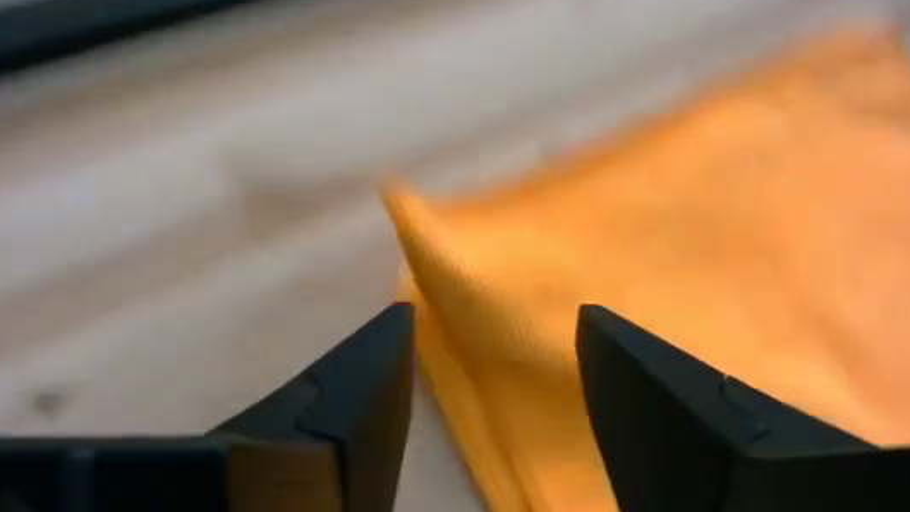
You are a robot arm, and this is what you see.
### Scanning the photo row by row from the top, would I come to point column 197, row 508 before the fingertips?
No

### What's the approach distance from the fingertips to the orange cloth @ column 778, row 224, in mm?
142 millimetres

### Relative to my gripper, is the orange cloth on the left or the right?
Right

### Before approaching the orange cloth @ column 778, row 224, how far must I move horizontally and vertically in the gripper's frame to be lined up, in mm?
136 millimetres to the right; 26 millimetres down

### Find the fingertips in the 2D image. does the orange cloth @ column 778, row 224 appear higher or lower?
Higher

